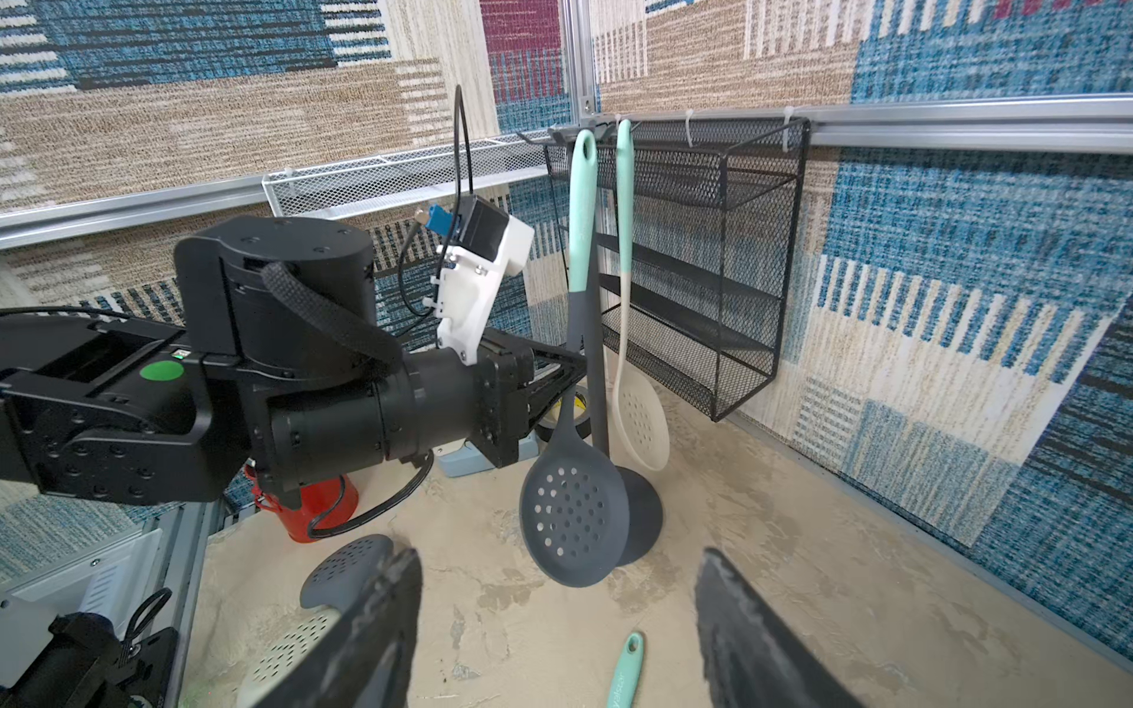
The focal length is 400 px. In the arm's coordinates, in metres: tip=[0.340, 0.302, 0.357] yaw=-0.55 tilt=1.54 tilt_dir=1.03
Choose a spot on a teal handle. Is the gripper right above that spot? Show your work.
Teal handle: pixel (584, 168)
Where the gripper would land: below the image
Offset right in the image ≈ 0.021 m
Offset up in the image ≈ 0.237 m
Image right, in the arm's axes = (cos(yaw), sin(yaw)) = (cos(-0.55), sin(-0.55)) = (0.853, -0.523)
Image up, in the arm's axes = (-sin(yaw), cos(yaw)) = (0.523, 0.853)
Move = offset right * image right + offset up * image up = 0.021 * (0.853, -0.523) + 0.237 * (0.523, 0.853) = (0.142, 0.191) m
Target = tip + move = (0.340, 0.302) + (0.142, 0.191) = (0.482, 0.493) m
Length of the move = sqrt(0.142^2 + 0.191^2) = 0.238 m
Lined up (within 0.02 m)? 0.238 >= 0.02, so no
